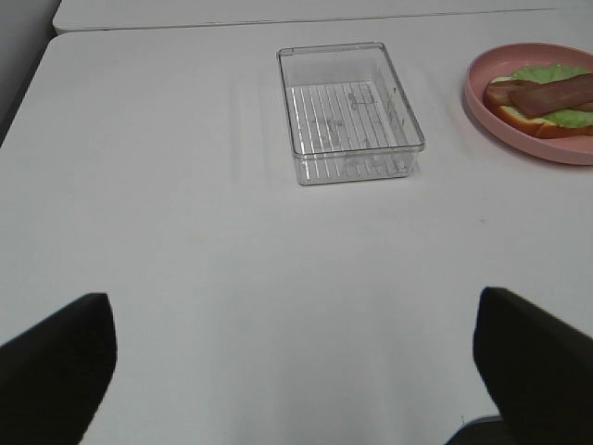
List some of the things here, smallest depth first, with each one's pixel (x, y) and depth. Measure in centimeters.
sandwich with bacon: [555, 100], 51.9 cm
pink plate: [496, 62], 59.5 cm

